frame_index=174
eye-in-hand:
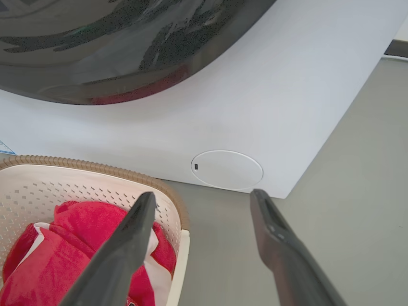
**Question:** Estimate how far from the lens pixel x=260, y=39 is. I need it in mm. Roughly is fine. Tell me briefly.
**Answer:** Estimated at 184 mm.

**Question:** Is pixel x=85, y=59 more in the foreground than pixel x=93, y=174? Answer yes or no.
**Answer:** yes

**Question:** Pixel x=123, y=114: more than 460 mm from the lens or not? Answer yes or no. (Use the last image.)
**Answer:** no

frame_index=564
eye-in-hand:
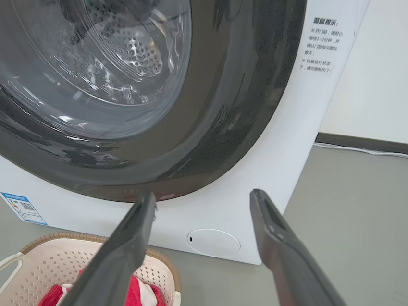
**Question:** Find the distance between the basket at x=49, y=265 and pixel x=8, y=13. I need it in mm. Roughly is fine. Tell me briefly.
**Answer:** approx 407 mm

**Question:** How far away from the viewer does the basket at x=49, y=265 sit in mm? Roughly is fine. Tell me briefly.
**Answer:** That's 415 mm.

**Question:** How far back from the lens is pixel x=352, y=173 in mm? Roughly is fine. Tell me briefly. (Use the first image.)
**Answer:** The camera is 453 mm from pixel x=352, y=173.

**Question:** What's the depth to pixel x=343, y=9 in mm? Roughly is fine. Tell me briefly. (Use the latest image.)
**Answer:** Somewhere near 202 mm.

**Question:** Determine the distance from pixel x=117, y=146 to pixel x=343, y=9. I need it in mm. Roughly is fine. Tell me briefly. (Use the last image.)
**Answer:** Straight line: 290 mm.

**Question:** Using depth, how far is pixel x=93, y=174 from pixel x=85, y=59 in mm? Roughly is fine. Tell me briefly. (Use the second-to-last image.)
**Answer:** Just about 161 mm.

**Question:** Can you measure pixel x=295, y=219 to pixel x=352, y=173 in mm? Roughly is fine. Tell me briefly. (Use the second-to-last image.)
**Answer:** 160 mm

